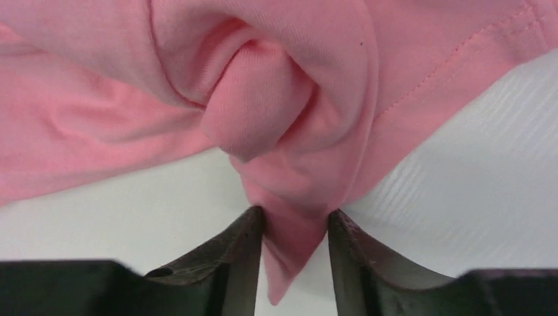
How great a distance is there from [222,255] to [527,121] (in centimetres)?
12.1

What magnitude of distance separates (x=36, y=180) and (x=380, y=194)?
0.520ft

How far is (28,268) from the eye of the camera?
3.5 centimetres

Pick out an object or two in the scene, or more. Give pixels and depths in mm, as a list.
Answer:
- pink cloth [275,49]: 102 mm

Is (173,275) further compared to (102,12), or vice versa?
(102,12)

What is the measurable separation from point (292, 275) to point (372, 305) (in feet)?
0.325

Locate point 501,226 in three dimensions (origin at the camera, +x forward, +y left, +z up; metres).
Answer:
(0.138, -0.099, -0.031)

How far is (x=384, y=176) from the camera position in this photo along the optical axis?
0.133 m

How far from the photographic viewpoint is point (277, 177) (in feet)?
0.424

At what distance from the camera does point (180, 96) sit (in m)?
0.116

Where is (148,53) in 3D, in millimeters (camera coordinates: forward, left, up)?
(102, 40, 32)

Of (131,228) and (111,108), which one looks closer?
(111,108)

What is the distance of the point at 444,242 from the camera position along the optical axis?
0.481 ft

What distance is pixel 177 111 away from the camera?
128 mm

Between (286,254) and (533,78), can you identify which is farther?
(286,254)

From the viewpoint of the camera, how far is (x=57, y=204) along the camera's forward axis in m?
0.174

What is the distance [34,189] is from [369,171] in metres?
0.159

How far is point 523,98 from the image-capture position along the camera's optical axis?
0.377 feet
